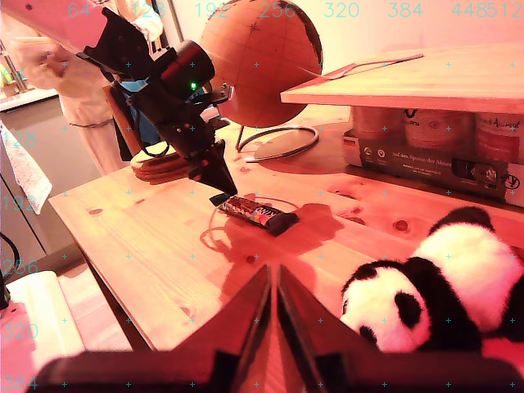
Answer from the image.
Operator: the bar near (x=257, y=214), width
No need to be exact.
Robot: ~3 cm
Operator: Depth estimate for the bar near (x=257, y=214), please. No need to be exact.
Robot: ~53 cm
